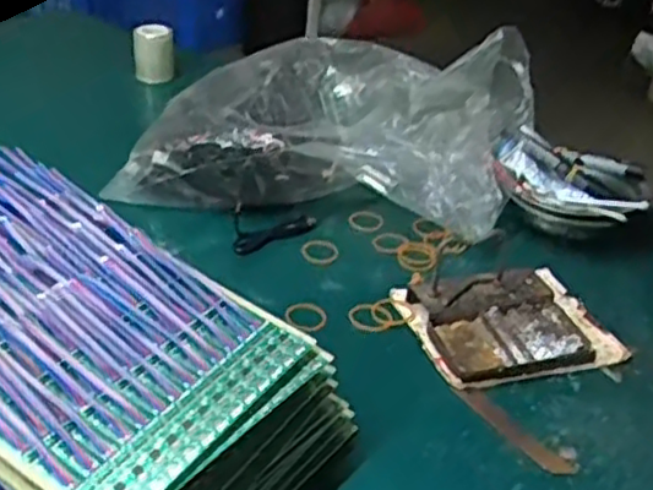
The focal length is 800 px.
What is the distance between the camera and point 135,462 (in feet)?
1.261

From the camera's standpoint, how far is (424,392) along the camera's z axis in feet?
1.875

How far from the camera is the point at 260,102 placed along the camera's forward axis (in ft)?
2.585

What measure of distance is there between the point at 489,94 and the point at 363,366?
1.262ft

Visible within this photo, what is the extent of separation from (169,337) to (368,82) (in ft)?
1.583

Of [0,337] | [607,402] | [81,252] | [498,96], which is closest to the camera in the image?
[0,337]

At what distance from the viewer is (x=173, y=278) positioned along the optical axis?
0.488 meters

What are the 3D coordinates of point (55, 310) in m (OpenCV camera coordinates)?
(-0.151, 0.037, 0.443)

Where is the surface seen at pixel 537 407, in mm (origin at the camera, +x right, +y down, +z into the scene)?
(147, 114, 569)

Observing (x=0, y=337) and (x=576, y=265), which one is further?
(x=576, y=265)

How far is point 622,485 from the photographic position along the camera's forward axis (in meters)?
0.517

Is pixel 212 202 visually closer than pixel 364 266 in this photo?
Yes

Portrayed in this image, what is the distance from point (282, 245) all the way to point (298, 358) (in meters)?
0.348

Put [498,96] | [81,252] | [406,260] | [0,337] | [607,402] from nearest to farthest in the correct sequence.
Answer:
[0,337] < [81,252] < [607,402] < [406,260] < [498,96]

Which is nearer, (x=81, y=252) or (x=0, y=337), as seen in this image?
(x=0, y=337)

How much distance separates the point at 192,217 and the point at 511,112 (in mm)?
335

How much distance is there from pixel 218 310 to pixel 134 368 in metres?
0.068

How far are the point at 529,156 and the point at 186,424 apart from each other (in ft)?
1.622

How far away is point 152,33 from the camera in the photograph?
101.6 centimetres

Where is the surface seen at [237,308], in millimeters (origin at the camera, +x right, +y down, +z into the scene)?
(-54, 38, 482)

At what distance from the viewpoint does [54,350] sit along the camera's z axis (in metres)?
0.425

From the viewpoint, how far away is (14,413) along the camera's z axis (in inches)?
15.29

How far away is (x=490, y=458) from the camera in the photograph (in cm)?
52.3
